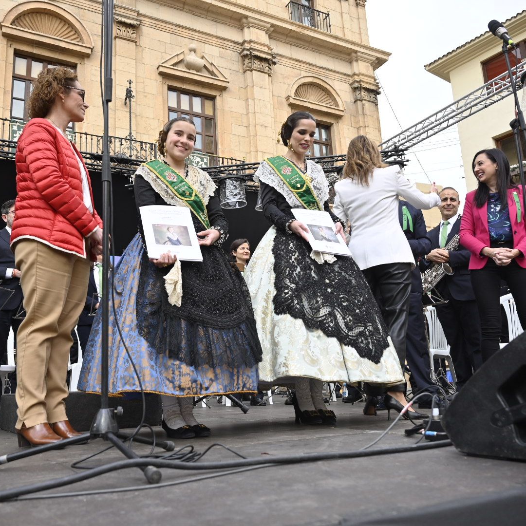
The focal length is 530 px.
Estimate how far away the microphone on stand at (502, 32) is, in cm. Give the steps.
Edges: (489, 21), (513, 44)
Physical size ≈ 21.8 cm
Apparent size = √((513 - 489)² + (44 - 21)²) = 33 px
Depth = focal length · physical size / apparent size = 530 · 21.8 / 33 = 350.1 cm
